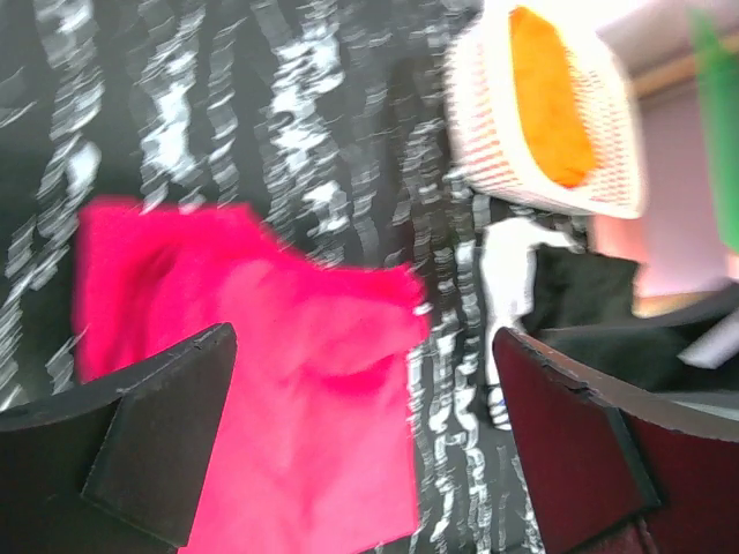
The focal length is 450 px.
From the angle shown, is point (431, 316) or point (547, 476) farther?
point (431, 316)

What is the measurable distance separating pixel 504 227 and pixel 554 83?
0.222 metres

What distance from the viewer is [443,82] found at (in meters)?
0.524

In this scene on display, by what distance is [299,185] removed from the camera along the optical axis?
0.378 metres

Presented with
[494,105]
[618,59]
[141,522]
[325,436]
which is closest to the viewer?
[141,522]

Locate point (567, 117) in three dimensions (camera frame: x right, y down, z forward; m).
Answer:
(0.267, -0.223, 0.608)

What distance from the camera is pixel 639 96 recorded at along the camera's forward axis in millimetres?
663

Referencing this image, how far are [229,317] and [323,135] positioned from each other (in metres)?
0.196

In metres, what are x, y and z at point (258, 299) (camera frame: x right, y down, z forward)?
(-0.076, 0.012, 0.304)

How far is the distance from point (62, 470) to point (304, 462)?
0.266m

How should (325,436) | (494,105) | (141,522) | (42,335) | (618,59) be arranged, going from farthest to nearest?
(618,59) → (494,105) → (325,436) → (42,335) → (141,522)

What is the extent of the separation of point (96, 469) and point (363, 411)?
0.932ft

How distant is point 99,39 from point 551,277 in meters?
0.458

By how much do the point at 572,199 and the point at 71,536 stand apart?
53.3cm

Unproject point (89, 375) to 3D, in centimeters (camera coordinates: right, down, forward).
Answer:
(-16.4, 5.5, 26.0)

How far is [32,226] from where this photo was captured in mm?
257

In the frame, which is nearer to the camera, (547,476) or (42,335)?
(547,476)

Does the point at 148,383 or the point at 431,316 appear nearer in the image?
the point at 148,383

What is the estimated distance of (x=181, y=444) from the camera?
4.18 inches

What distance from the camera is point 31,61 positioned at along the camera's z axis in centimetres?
26.7

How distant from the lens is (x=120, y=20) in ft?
0.992

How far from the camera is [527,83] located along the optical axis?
0.557 metres

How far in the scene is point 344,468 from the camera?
0.331 meters
